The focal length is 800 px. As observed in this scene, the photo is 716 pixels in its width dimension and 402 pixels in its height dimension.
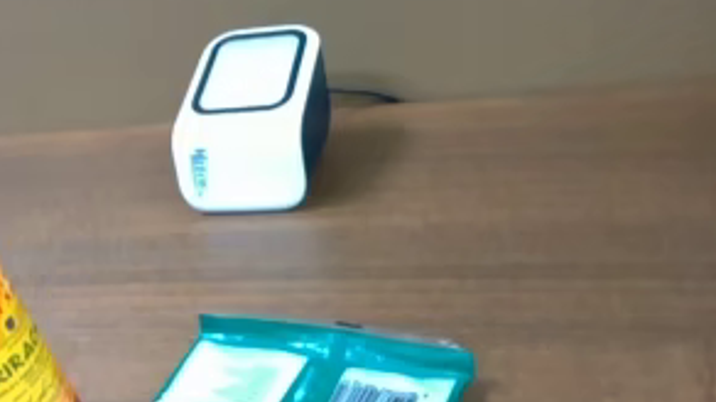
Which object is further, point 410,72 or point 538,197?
point 410,72

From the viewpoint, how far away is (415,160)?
1.810 feet

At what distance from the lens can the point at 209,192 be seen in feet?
1.719

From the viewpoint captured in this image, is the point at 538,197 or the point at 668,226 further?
the point at 538,197

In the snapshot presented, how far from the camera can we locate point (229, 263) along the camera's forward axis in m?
0.482

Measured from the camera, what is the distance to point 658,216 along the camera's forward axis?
44.7cm

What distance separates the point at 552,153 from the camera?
1.739ft

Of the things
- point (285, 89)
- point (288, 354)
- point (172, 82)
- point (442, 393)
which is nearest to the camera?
point (442, 393)

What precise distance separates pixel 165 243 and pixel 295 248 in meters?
0.092

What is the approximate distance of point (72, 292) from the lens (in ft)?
1.580

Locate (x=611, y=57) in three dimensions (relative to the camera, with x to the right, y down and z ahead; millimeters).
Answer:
(191, -108, 589)

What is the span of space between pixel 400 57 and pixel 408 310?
10.38 inches

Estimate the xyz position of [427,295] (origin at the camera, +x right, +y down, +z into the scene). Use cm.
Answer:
(3.7, 4.8, 42.3)

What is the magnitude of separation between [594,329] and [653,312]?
30 mm

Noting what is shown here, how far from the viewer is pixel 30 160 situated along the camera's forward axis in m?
0.666

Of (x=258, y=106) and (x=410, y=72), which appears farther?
(x=410, y=72)

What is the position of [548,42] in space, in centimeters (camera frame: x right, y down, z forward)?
(14.4, -12.0, 59.2)

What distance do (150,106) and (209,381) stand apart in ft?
1.228

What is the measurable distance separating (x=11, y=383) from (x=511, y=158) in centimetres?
34.5

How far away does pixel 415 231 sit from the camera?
1.561 feet

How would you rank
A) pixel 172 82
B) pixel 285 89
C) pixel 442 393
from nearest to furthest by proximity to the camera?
pixel 442 393 < pixel 285 89 < pixel 172 82

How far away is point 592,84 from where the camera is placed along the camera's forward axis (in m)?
0.603

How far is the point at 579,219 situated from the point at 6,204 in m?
0.420
